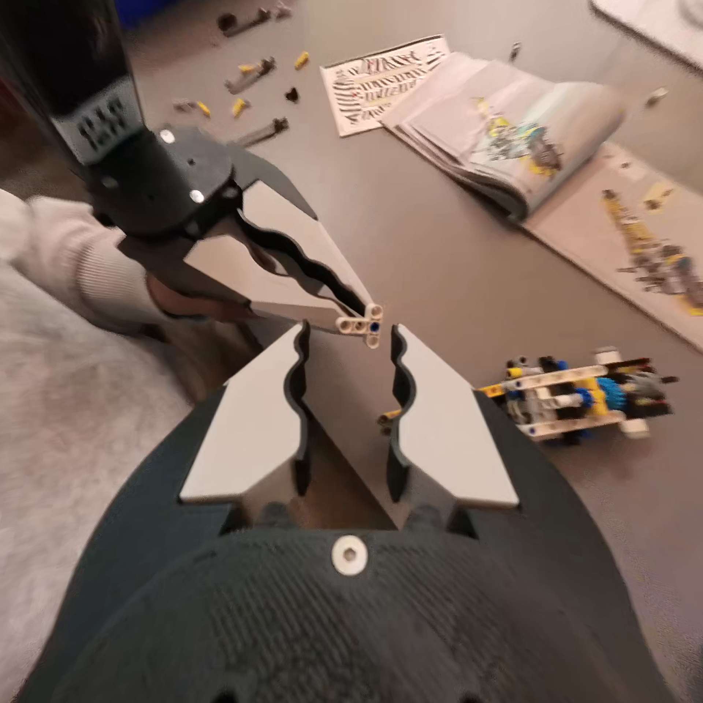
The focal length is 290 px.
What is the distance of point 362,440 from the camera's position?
0.824 ft

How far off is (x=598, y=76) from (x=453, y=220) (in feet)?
0.750

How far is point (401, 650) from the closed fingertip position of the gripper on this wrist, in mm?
125

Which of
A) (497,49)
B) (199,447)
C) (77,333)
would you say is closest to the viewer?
(199,447)

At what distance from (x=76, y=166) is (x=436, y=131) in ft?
1.003

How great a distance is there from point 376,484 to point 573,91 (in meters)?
0.397

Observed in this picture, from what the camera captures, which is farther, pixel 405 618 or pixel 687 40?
pixel 687 40

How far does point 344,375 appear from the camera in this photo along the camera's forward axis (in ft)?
0.869

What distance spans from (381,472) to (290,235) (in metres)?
0.192

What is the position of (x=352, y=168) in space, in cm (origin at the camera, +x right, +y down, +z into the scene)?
(0.1, -19.3, 31.2)

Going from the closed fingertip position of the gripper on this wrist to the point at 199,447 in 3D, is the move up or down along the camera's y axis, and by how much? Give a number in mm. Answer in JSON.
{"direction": "down", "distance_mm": 38}

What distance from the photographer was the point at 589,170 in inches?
11.19

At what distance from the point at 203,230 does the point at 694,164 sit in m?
0.438

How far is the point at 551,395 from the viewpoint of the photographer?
0.207 meters

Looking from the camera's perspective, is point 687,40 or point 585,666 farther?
point 687,40

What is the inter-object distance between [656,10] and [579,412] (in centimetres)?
46.5

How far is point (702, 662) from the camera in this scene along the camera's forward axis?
199 mm

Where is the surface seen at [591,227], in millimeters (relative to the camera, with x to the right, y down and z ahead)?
(222, -114, 272)

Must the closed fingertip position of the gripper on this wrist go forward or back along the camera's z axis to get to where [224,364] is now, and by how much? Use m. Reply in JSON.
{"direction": "forward", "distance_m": 0.147}

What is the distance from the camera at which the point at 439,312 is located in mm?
270

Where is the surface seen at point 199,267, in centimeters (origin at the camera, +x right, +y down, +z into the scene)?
(-7.7, -4.3, 15.0)

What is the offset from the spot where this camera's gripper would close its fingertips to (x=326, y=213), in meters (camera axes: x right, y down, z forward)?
(-0.025, -0.127, 0.150)

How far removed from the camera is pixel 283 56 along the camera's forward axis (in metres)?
0.352

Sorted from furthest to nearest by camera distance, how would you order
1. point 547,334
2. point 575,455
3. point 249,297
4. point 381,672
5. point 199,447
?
point 547,334
point 575,455
point 249,297
point 199,447
point 381,672

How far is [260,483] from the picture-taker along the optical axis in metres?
0.065

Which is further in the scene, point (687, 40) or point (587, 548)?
point (687, 40)

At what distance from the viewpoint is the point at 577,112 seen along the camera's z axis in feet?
0.864
